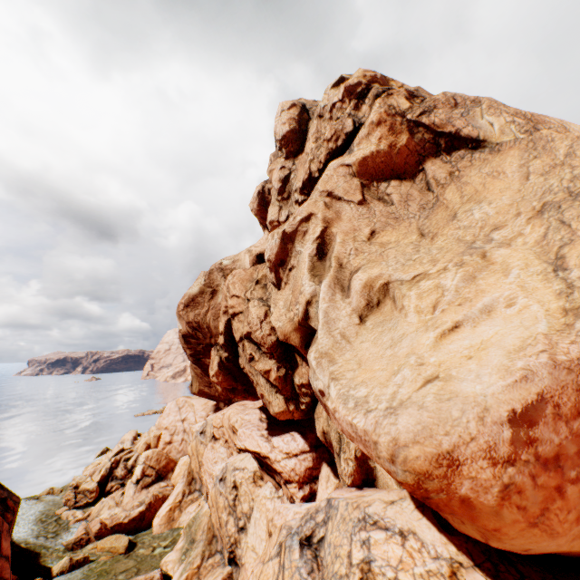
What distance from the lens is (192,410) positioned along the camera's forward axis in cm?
3872

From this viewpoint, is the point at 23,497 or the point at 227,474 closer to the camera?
the point at 227,474

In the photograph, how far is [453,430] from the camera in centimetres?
524

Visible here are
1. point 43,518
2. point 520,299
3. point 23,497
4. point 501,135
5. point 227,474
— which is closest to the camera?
point 520,299

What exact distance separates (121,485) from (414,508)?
40.2 meters

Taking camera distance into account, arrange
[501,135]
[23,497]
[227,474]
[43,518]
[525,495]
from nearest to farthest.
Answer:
[525,495], [501,135], [227,474], [43,518], [23,497]

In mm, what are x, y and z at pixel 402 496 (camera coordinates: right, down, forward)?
(3429, 6265, 8812)

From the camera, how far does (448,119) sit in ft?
47.8

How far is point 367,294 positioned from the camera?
29.6 ft

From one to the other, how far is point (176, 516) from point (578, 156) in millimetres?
38990

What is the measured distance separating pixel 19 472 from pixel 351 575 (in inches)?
2366

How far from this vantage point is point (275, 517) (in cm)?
1168

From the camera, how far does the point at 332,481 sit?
15.4 meters

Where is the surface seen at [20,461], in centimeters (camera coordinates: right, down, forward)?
(-4503, 2868, 4844)

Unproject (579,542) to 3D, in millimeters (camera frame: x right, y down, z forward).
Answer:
(5737, 5001, 5746)

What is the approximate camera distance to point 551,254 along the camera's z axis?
766 cm

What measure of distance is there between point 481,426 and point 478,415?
178 millimetres

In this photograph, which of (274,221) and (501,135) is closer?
(501,135)

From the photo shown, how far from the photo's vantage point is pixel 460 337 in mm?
6734

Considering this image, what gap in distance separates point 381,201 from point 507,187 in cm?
455

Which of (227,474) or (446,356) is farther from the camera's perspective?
(227,474)

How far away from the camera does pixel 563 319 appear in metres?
6.22

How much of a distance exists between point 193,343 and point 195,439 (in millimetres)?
11330
